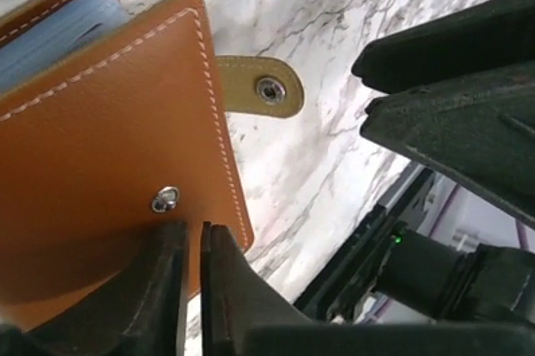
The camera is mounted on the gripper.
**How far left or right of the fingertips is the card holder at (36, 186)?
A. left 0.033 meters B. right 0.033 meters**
A.

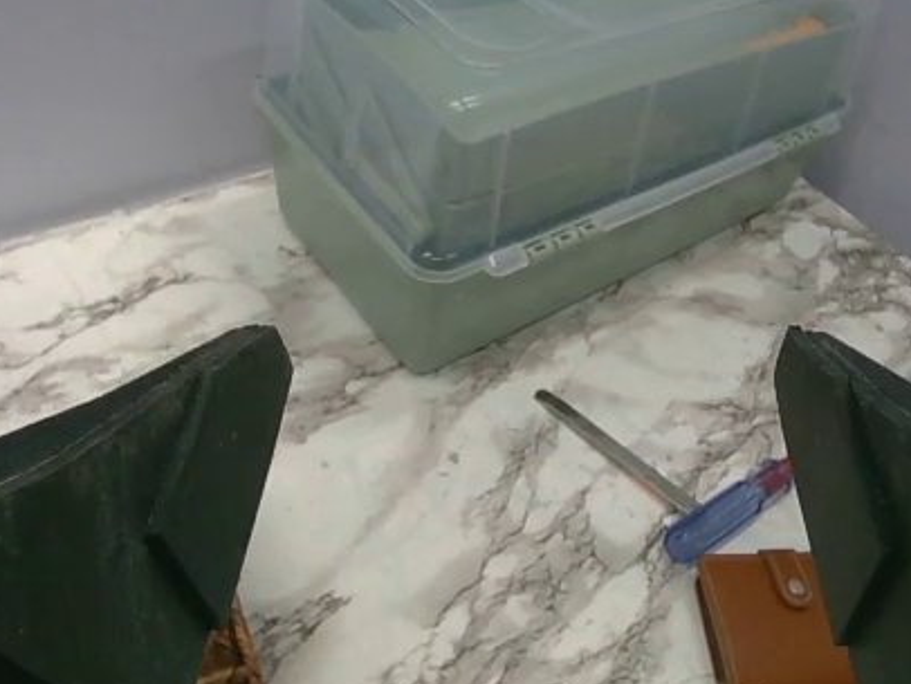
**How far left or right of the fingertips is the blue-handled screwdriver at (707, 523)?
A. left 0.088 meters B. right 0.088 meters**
B.

